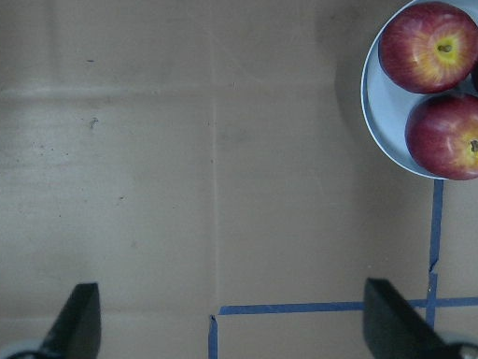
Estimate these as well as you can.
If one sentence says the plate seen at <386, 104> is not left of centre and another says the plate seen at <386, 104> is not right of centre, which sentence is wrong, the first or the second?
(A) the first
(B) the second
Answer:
(B)
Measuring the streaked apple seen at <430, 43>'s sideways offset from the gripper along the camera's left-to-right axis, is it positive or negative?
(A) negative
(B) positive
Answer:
(B)
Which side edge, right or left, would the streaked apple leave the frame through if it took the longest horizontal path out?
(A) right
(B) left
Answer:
(B)
